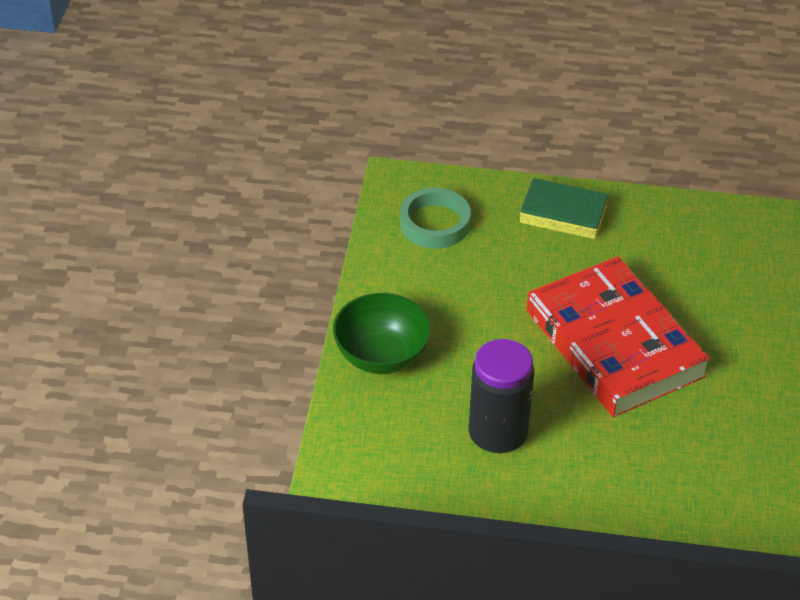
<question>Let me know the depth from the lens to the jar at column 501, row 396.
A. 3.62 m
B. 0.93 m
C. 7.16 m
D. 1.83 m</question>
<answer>D.</answer>
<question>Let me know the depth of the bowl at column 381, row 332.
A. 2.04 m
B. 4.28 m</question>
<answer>A.</answer>
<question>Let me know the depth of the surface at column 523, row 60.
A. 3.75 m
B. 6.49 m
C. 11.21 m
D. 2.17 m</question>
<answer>A.</answer>
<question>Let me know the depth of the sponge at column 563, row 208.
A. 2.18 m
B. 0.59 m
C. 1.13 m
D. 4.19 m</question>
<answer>A.</answer>
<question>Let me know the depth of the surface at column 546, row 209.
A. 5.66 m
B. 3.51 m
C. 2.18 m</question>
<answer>C.</answer>
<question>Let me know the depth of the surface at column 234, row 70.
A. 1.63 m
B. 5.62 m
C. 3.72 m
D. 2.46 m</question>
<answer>C.</answer>
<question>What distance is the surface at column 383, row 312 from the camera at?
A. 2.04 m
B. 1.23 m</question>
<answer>A.</answer>
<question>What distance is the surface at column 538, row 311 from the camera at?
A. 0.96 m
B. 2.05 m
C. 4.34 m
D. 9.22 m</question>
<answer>B.</answer>
